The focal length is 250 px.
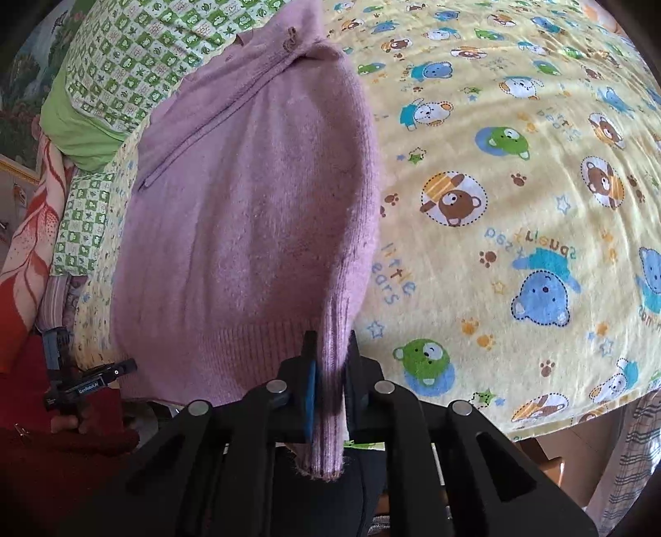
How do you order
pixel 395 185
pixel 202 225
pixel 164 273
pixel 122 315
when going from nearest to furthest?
pixel 395 185
pixel 202 225
pixel 164 273
pixel 122 315

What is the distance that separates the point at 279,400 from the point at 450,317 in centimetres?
7.2

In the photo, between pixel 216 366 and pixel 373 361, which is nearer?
pixel 373 361

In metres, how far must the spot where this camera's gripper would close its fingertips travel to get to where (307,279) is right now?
0.035

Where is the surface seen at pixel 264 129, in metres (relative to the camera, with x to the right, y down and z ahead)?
(-0.059, -0.133, 0.204)

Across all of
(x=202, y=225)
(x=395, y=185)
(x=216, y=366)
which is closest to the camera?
(x=395, y=185)

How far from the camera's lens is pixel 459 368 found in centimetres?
8.8

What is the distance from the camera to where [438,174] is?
4.29 inches

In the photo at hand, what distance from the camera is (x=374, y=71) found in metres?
0.163

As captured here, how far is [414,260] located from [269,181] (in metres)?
0.117

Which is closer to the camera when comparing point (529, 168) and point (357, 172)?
point (529, 168)

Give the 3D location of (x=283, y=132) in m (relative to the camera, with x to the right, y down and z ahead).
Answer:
(-0.036, -0.113, 0.181)

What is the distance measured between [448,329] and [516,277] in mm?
36

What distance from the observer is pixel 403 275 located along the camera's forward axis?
0.108m

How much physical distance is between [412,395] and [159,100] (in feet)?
2.602

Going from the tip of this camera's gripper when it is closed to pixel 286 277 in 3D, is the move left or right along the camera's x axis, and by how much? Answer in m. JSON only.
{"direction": "left", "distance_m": 0.023}

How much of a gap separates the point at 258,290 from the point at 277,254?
0.024 metres

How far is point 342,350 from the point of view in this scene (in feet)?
0.319

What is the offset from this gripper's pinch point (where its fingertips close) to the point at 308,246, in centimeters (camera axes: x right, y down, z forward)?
(-1.1, -5.0, 0.4)

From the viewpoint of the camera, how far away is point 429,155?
0.114 m

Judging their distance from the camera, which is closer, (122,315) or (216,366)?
(216,366)

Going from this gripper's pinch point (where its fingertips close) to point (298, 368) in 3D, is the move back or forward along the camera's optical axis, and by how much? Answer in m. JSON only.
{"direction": "back", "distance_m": 0.041}

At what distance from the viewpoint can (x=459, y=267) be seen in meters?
0.095

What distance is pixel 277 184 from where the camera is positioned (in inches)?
6.42

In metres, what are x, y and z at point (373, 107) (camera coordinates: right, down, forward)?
(0.031, -0.115, 0.148)

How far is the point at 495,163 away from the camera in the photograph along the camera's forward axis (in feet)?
0.307
